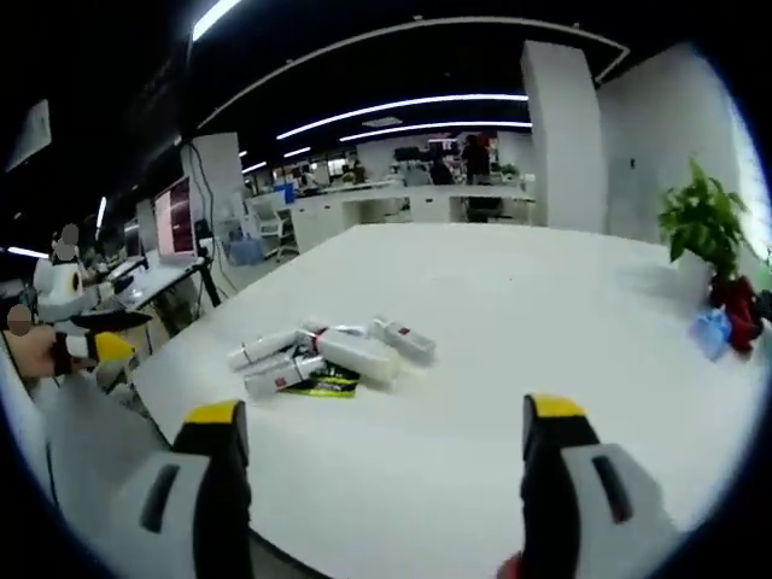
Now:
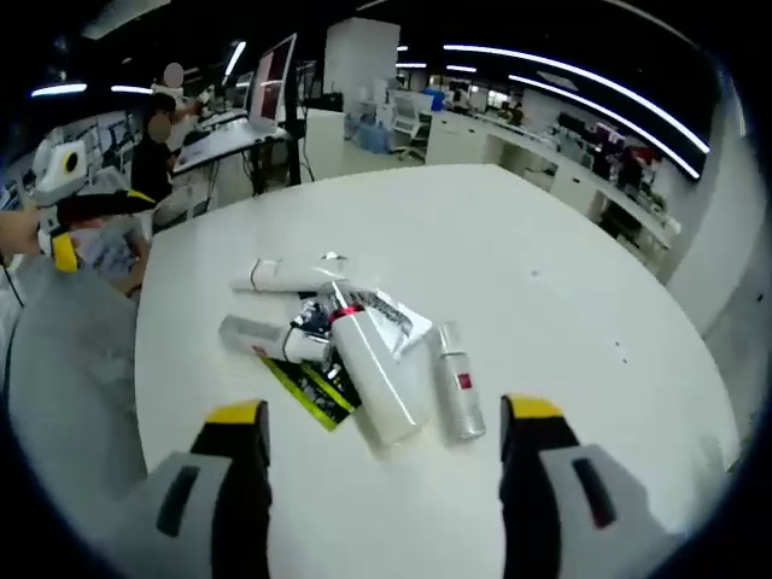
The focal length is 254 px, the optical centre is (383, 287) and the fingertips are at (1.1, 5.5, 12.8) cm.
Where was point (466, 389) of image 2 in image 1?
[406, 333]
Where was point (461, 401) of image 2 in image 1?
[407, 340]
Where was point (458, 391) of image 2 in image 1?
[403, 337]
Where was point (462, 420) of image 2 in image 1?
[415, 347]
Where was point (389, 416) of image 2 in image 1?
[379, 368]
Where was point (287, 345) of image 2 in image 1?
[298, 366]
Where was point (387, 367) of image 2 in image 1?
[360, 347]
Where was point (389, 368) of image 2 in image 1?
[361, 347]
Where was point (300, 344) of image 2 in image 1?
[305, 362]
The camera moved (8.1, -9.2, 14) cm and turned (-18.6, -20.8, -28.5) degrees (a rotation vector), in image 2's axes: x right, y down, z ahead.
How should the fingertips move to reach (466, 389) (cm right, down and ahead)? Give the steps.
Same point in image 1: (406, 333)
Lens distortion: too large to triangulate
Depth by eye ~ 19.9 cm
Right of the camera ~ 7.1 cm
Down from the camera ~ 8.8 cm
Offset = (right, down, depth) - fingertips = (7.1, 8.8, 19.9) - (1.1, 5.5, 12.8) = (6.0, 3.3, 7.1) cm
If I closed now, would that point be between the fingertips? no
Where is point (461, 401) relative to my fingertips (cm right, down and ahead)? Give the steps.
Same point in image 1: (407, 340)
Lens distortion: too large to triangulate
Depth by eye ~ 19.1 cm
Right of the camera ~ 6.5 cm
Down from the camera ~ 9.5 cm
Offset = (right, down, depth) - fingertips = (6.5, 9.5, 19.1) - (1.1, 5.5, 12.8) = (5.4, 4.0, 6.3) cm
If I closed now, would that point be between the fingertips? no
